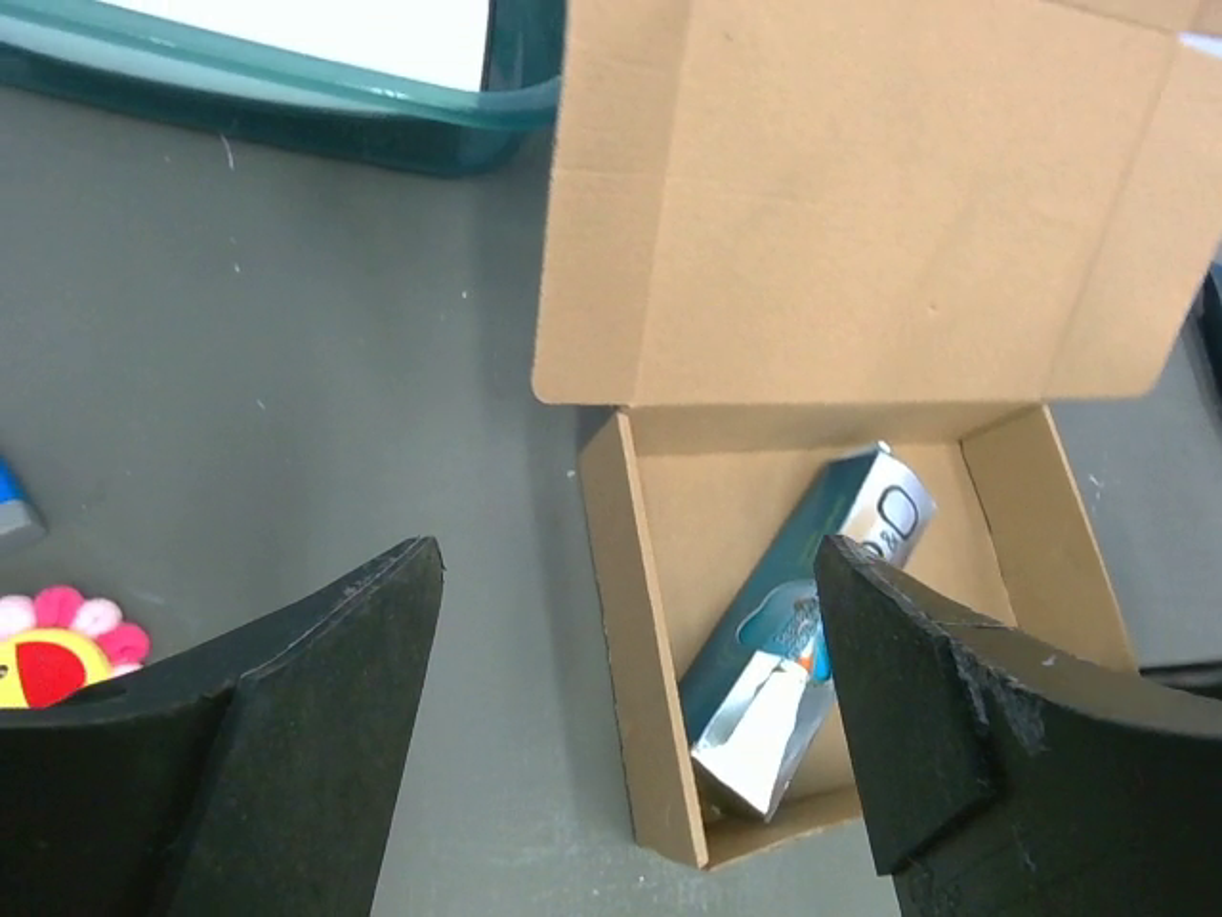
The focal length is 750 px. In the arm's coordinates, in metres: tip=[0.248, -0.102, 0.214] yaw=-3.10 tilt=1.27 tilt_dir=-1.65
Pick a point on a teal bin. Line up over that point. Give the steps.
Teal bin: at (90, 52)
Going straight down, the gripper lands at: (463, 664)
Gap right in the image: about -0.179 m
Gap up in the image: about 0.226 m
Image right, in the arm's axes = (cos(yaw), sin(yaw)) = (cos(-3.10), sin(-3.10)) = (-0.999, -0.042)
Image up, in the arm's axes = (-sin(yaw), cos(yaw)) = (0.042, -0.999)
Move = gap right * image right + gap up * image up = -0.179 * (-0.999, -0.042) + 0.226 * (0.042, -0.999) = (0.188, -0.218) m
Target = tip + move = (0.248, -0.102) + (0.188, -0.218) = (0.436, -0.320) m
Distance to move = sqrt(0.188^2 + (-0.218)^2) = 0.288 m
Lined up to begin with (within 0.02 m)? 0.288 >= 0.02, so no
